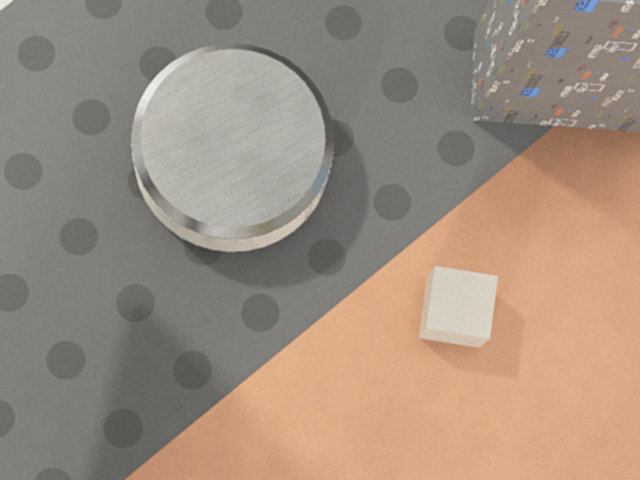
Q: What's the depth to the block at pixel [458, 307]?
A. 102.0 centimeters B. 67.0 centimeters C. 236.4 centimeters D. 155.2 centimeters
A: B.
Q: Looking at this photo, what's the depth of the can at pixel [232, 147]?
A. 158.1 centimeters B. 66.9 centimeters C. 43.6 centimeters D. 102.9 centimeters
A: B.
Q: how far away is pixel [266, 161] from the camera in this shot
A. 31.8 centimeters B. 66.9 centimeters
A: B.
Q: Need depth of pixel [294, 409] from the camera.
A. 127.8 centimeters B. 68.3 centimeters
A: B.
Q: So how far is the can at pixel [232, 147] from pixel [74, 345]?
A. 20.7 centimeters B. 10.8 centimeters
A: B.
